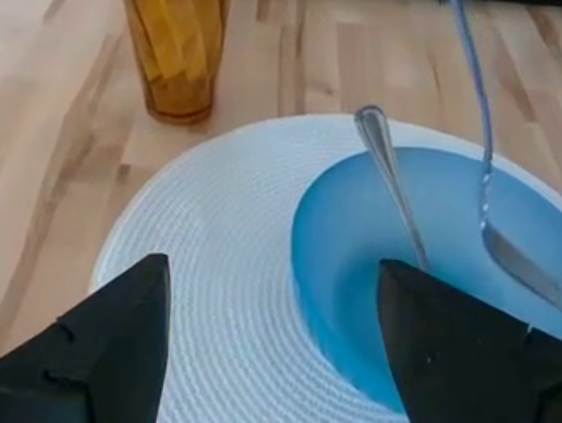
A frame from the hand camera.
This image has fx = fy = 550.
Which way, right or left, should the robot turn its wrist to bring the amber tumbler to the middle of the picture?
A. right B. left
B.
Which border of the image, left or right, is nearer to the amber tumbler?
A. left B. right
A.
